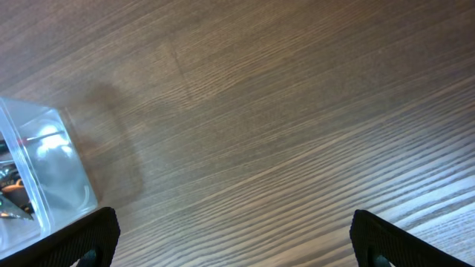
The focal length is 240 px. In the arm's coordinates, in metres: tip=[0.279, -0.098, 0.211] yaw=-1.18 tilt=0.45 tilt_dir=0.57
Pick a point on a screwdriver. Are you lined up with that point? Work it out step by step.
Screwdriver: at (24, 141)
Going straight down, the gripper lands at: (250, 161)
Error right in the image ≈ -0.245 m
Error up in the image ≈ 0.026 m
Image right, in the arm's axes = (cos(yaw), sin(yaw)) = (cos(-1.18), sin(-1.18)) = (0.381, -0.925)
Image up, in the arm's axes = (-sin(yaw), cos(yaw)) = (0.925, 0.381)
Move = error right × image right + error up × image up = -0.245 × (0.381, -0.925) + 0.026 × (0.925, 0.381) = (-0.069, 0.237) m
New position = tip + move = (0.279, -0.098) + (-0.069, 0.237) = (0.210, 0.139) m
Length of the move = √((-0.069)² + 0.237²) = 0.247 m
Lined up (within 0.02 m)? 0.247 ≥ 0.02, so no
